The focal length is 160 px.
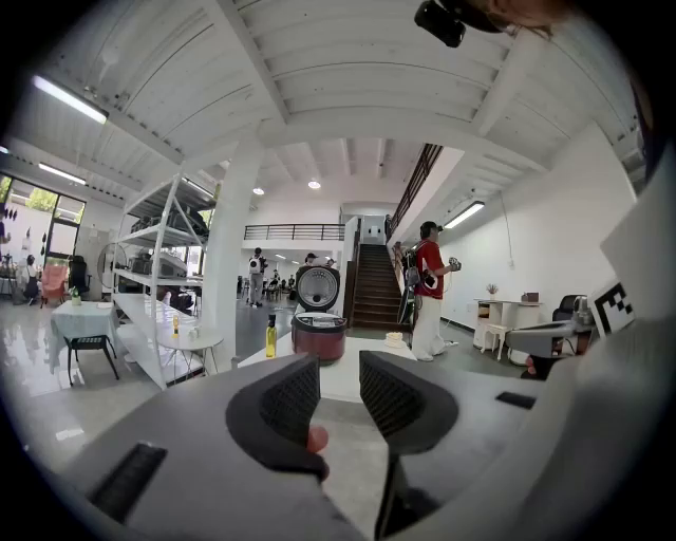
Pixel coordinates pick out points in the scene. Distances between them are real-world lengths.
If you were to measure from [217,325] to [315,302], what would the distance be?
3.237ft

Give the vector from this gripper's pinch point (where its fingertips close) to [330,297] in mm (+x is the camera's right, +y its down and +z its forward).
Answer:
(-60, 109, 848)

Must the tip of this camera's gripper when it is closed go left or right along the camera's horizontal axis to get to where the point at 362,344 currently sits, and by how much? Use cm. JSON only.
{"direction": "right", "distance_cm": 14.4}

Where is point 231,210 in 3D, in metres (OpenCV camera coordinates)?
(-0.997, -0.564, 1.270)

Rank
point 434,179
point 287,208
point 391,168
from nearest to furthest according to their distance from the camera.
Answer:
point 434,179, point 391,168, point 287,208

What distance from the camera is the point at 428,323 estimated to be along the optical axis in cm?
155.5

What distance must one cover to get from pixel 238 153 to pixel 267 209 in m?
6.541

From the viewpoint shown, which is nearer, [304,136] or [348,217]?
[304,136]

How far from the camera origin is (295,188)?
22.656 ft

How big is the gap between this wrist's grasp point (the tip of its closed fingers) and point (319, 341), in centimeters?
52.8

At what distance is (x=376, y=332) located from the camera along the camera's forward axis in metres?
2.735

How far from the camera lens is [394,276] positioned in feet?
14.876

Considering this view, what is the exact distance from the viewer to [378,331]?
277.2 cm

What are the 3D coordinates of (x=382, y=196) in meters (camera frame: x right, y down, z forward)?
(2.003, -3.397, 6.644)

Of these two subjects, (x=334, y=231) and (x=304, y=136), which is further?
(x=334, y=231)

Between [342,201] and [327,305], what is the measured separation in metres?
6.778

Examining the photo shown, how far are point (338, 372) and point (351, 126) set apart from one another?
6.307 feet

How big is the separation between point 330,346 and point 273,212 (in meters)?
7.845

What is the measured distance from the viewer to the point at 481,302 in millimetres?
1905

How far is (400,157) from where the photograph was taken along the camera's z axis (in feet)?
16.488

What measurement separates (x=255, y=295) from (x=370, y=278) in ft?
10.624

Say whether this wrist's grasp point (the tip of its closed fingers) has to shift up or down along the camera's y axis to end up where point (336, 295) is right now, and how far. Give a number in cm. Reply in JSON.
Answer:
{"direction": "down", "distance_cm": 9.6}

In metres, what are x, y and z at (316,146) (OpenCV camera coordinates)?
(-0.807, -4.544, 4.876)

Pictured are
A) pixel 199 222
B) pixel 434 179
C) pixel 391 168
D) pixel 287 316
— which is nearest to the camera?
pixel 199 222

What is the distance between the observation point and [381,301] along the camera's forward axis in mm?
3590

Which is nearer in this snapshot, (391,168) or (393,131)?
(393,131)

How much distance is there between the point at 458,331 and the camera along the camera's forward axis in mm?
2742
